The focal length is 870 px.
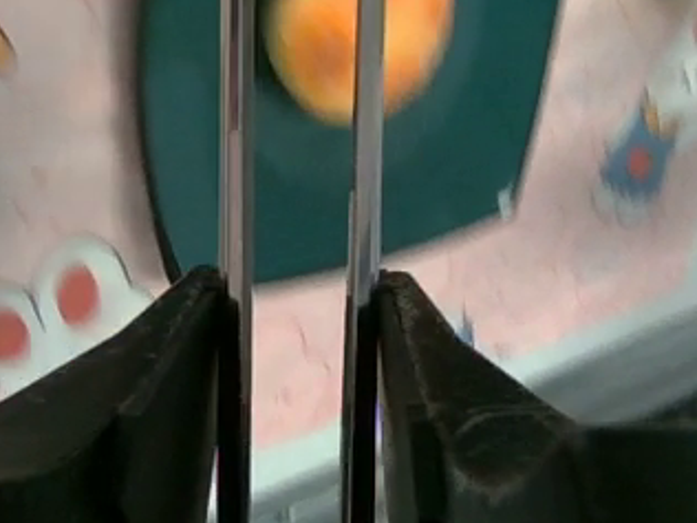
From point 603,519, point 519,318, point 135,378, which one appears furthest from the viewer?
point 519,318

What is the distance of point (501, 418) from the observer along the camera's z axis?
85mm

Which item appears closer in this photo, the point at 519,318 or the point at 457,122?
the point at 457,122

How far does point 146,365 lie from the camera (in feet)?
0.328

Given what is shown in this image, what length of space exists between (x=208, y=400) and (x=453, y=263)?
298mm

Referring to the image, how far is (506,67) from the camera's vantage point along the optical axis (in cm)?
34.9

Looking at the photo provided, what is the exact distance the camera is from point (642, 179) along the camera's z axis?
1.585 ft

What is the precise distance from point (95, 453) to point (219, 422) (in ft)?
0.188

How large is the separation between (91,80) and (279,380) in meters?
0.161

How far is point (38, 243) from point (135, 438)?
20.9 centimetres

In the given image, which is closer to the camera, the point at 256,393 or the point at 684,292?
the point at 256,393

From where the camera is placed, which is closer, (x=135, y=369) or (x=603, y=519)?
(x=603, y=519)

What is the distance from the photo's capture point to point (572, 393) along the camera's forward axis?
538 millimetres

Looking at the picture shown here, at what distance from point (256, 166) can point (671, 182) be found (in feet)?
1.004

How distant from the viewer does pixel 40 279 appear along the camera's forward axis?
10.99 inches

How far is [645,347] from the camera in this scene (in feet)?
1.890

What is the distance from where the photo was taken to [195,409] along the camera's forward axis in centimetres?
10.9

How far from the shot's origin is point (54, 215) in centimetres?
27.2

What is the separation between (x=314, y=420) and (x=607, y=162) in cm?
20.3

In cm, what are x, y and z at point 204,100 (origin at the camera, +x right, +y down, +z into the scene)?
(-4.5, -5.0, 26.6)

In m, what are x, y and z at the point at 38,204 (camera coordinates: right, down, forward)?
(-0.096, -0.018, 0.266)

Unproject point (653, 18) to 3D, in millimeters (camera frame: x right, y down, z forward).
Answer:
(152, -121, 425)

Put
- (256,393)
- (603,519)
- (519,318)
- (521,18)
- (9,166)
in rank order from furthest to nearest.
(519,318), (256,393), (521,18), (9,166), (603,519)
